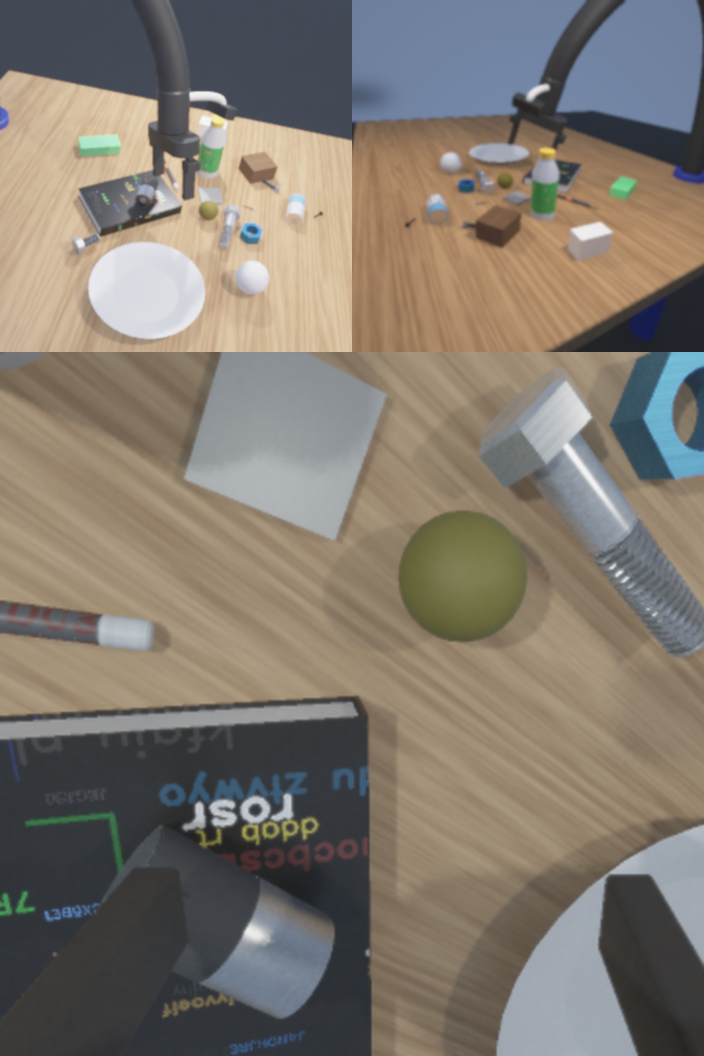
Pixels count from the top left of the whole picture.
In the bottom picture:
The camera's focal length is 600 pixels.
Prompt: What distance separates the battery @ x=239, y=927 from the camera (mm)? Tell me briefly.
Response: Relative to the camera, the battery @ x=239, y=927 sits at a depth of 174 millimetres.

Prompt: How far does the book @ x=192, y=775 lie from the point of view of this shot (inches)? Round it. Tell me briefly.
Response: From the viewpoint of this photo, the book @ x=192, y=775 is 7 inches away.

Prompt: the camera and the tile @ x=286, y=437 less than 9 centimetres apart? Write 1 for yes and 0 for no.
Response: 0

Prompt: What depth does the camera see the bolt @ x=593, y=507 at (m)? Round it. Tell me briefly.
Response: Along the camera's viewing axis, the bolt @ x=593, y=507 is 0.18 metres out.

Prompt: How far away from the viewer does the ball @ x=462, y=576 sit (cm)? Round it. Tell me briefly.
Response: The camera is separated from the ball @ x=462, y=576 by 16 centimetres.

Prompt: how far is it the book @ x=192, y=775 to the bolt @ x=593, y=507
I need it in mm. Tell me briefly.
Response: The vector from the book @ x=192, y=775 to the bolt @ x=593, y=507 has a length of 147 millimetres.

